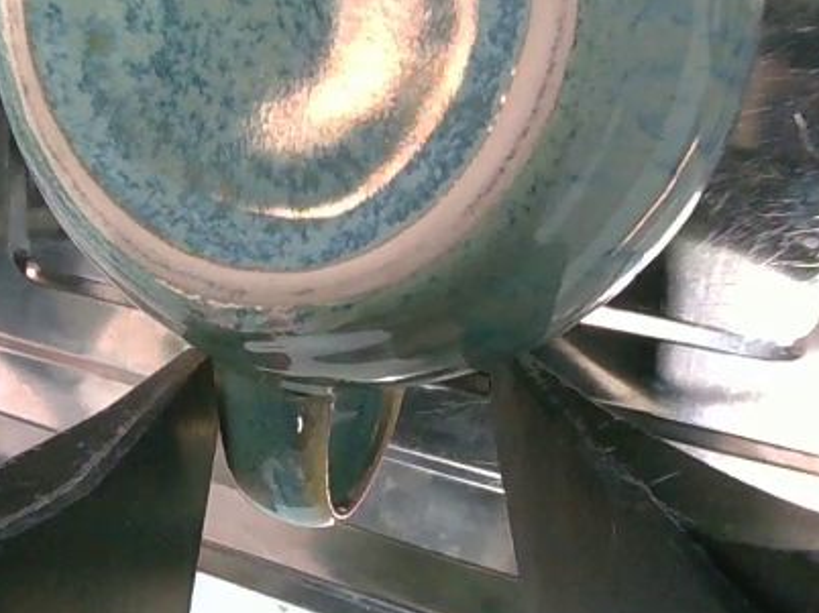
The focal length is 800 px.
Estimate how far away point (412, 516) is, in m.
0.191
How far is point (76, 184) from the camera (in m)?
0.102
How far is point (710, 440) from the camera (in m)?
0.164
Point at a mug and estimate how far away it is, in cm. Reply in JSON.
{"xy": [371, 68], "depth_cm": 8.7}
